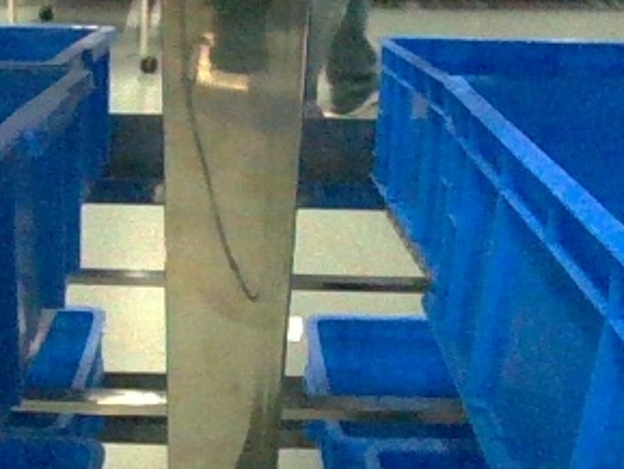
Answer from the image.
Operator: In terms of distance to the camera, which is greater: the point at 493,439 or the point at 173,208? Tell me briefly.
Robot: The point at 493,439, it's more distant.
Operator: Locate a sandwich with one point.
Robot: No sandwich in view, so I can't say.
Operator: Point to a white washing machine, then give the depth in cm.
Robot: This photo doesn't show any white washing machine.
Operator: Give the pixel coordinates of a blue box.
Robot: 540,247
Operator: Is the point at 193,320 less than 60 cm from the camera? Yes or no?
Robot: Yes.
